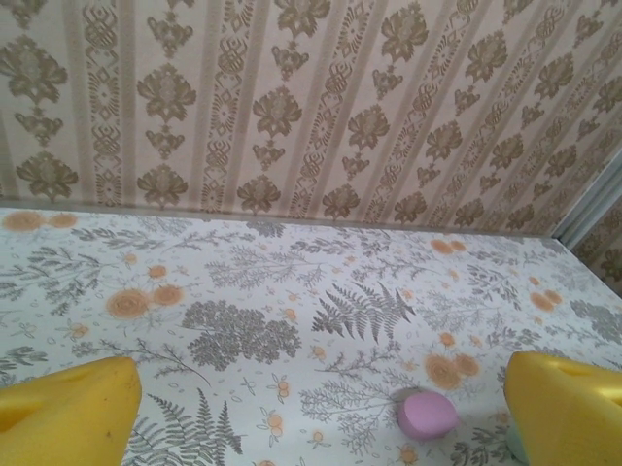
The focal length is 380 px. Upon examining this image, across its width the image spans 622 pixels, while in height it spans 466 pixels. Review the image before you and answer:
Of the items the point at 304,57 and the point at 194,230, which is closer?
the point at 304,57

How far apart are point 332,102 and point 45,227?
1.319 ft

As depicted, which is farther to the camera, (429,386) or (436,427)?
(429,386)

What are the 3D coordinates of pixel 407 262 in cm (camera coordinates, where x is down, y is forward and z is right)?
(4.6, 60.4, 14.9)

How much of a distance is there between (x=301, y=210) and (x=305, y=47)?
257 millimetres

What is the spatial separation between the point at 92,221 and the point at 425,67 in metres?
0.49

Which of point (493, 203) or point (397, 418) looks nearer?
point (397, 418)

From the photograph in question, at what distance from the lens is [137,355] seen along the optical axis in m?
0.36

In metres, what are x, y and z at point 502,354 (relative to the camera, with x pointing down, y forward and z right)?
(0.162, 0.501, 0.252)

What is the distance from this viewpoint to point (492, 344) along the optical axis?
0.51 metres

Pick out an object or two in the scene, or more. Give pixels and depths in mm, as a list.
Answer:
- closed pink case (428,416): 372 mm

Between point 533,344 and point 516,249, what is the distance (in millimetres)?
253

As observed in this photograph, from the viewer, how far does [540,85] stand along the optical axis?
0.60 metres

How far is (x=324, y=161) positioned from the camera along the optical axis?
0.59 metres

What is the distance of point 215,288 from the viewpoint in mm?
456

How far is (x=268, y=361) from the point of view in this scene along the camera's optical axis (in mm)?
399

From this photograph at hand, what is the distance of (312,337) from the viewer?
17.31 inches

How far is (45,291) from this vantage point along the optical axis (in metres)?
0.39
